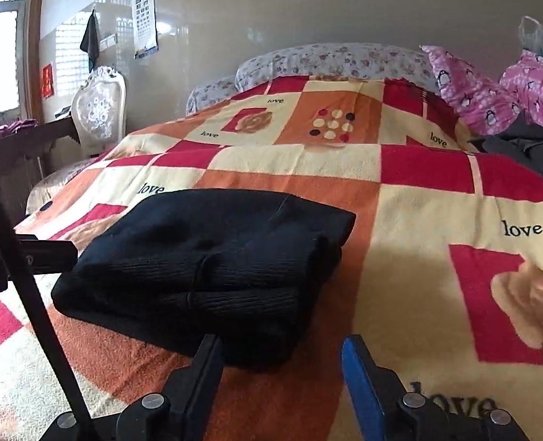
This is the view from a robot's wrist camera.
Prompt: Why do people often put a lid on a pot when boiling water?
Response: To trap heat so it boils faster

Prompt: Looking at this photo, what's the depth of the point at x=204, y=272? Roughly is fine.
Response: 6 inches.

Prompt: Report the depth value at the spot at x=474, y=105. Roughly is fine.
Response: 32 inches.

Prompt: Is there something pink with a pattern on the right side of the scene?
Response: Yes, there is.

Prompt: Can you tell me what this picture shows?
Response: A folded dark piece of fabric lies on a bed with a colorful patterned cover, with black gripper fingers in the foreground and a pale ornate chair in the background.

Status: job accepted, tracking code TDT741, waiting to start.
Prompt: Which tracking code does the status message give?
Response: The tracking code is TDT741.

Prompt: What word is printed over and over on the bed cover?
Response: The word "love" is printed on it repeatedly.

